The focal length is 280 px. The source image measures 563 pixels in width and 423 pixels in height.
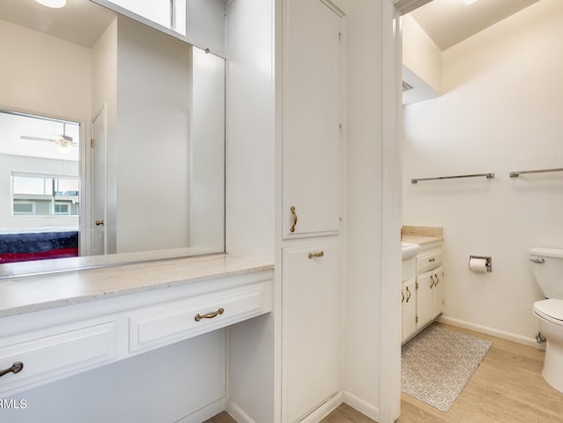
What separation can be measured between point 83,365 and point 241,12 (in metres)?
1.65

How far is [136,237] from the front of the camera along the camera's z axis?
129cm

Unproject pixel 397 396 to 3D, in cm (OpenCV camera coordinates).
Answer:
(60, 96, 146)

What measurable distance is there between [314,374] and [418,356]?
1.06 meters

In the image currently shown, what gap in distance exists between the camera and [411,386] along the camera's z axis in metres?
1.72

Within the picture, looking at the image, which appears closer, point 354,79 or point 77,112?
point 77,112

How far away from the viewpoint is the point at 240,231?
1.42 meters

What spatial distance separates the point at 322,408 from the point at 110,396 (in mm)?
1023

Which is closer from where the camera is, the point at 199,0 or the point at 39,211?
the point at 39,211

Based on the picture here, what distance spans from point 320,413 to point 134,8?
2.18 meters

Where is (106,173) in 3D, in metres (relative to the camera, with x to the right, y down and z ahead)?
(-0.78, -0.17, 1.21)

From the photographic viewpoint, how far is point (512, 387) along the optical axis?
68.0 inches

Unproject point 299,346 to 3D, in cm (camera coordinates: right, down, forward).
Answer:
(8, 65, 135)

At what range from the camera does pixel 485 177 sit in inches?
95.6

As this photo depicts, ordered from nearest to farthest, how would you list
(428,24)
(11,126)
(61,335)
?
(61,335)
(11,126)
(428,24)

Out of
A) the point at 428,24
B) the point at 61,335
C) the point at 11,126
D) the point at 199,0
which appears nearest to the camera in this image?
the point at 61,335

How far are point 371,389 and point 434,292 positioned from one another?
4.34 feet

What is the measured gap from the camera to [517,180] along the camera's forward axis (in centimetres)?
228

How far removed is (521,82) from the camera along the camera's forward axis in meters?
2.25

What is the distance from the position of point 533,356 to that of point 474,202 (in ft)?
3.97

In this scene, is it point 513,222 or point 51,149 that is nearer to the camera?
point 51,149

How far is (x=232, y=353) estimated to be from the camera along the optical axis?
1473 millimetres

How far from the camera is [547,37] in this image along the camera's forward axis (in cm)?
214
